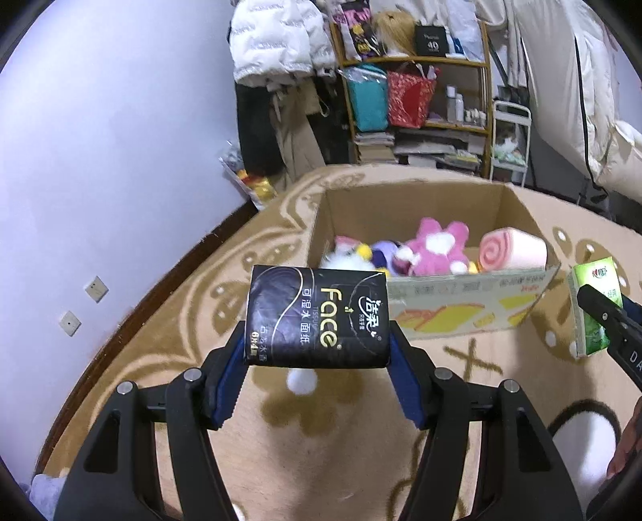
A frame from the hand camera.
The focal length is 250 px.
Is the towel roll or is the black tissue pack the farther one from the camera?
Answer: towel roll
Estimate the distance that separates the cardboard box at (462, 297) and the pink plush at (435, 251). (Unit: centimetres) Leave out the unit.
Answer: 6.1
Edge to edge, how wide is the black tissue pack (centimetres)? Leave out the unit.
Answer: 4.3
